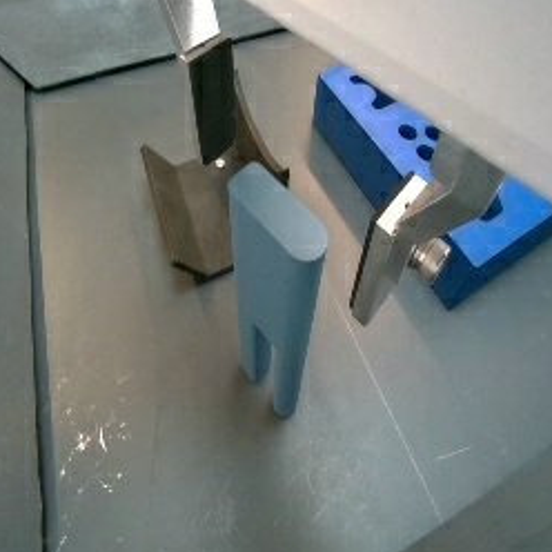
Of the surface at (x=230, y=341) and the surface at (x=506, y=508), nearest the camera position is the surface at (x=506, y=508).
From the surface at (x=506, y=508) to the surface at (x=517, y=392) it is 8.2 cm.
The distance between the lens and the surface at (x=439, y=110) is 7.3 cm.
